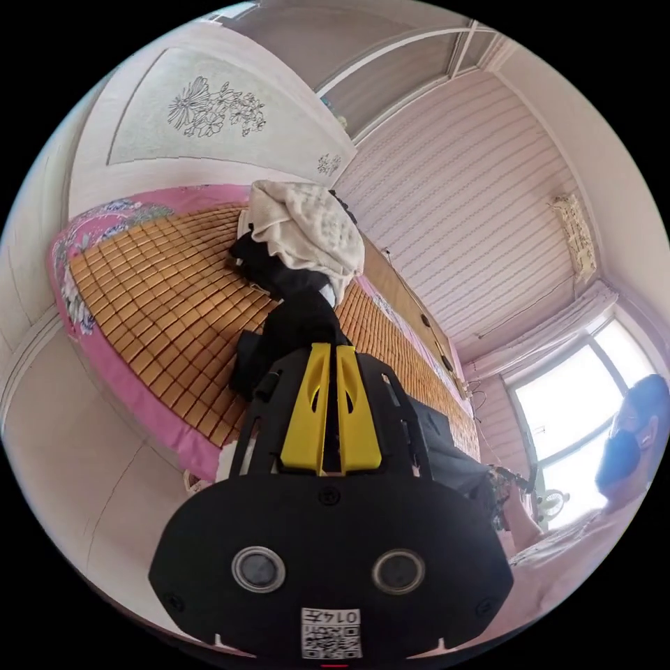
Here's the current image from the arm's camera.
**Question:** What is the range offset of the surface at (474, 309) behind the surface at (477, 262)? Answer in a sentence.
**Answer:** The depth gap between the surface at (477, 262) and the farther surface at (474, 309) is 0.9 ft.

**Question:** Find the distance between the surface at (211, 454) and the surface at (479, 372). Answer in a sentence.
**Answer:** Taking depth into account, the surface at (211, 454) and the surface at (479, 372) are 7.9 ft apart.

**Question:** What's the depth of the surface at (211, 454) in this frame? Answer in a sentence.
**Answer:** Looking through the camera, the surface at (211, 454) is about 0.7 ft away.

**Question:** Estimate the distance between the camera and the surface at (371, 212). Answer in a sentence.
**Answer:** Relative to the camera, the surface at (371, 212) sits at a depth of 4.8 ft.

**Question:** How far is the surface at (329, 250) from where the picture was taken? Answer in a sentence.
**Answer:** The distance from the camera to the surface at (329, 250) is 1.1 ft.

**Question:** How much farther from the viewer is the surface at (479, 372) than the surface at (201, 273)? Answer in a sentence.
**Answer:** With the surface at (201, 273) set to zero depth, the surface at (479, 372) sits at 5.0 ft.

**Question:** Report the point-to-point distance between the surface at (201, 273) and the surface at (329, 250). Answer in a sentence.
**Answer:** The surface at (201, 273) and the surface at (329, 250) sit about 0.9 ft from each other.

